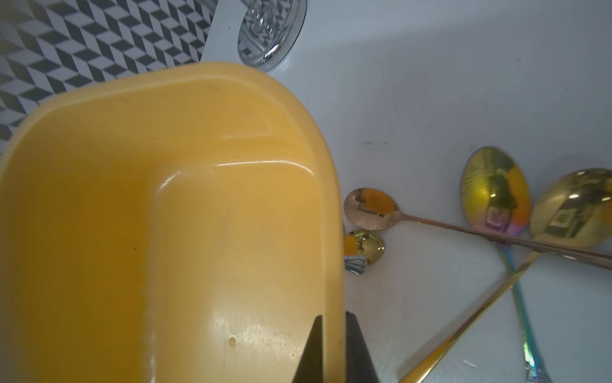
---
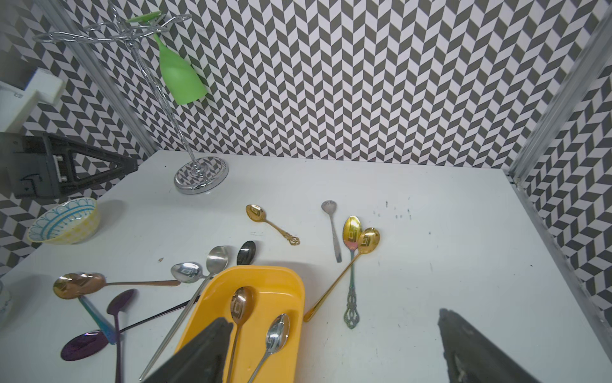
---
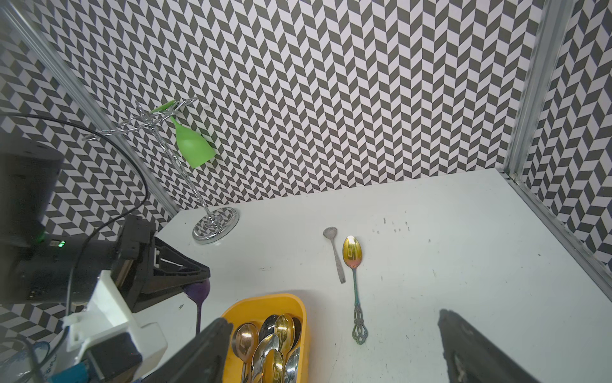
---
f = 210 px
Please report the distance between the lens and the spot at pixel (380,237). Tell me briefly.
0.502 meters from the camera.
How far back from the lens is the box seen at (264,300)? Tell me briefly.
0.376 meters from the camera.
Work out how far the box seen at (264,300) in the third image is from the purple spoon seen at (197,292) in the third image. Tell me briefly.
Around 0.115 meters, point to point.
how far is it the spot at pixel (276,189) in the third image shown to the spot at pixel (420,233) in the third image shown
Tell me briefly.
My estimate is 0.473 meters.
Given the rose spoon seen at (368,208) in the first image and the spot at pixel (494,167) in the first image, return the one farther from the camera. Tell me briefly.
My answer is the rose spoon seen at (368,208) in the first image.
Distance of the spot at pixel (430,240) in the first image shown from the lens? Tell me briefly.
Its depth is about 0.191 meters.
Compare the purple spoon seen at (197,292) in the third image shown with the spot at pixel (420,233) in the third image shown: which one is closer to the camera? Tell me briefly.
Pretty sure it's the purple spoon seen at (197,292) in the third image shown.
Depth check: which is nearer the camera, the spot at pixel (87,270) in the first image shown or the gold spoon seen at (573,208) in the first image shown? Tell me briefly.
The spot at pixel (87,270) in the first image shown, it seems.
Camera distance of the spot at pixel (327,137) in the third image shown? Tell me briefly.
Its depth is about 0.619 meters.
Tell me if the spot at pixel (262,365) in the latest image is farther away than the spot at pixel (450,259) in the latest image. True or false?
False
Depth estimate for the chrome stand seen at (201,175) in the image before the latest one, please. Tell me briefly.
It's about 0.628 meters away.
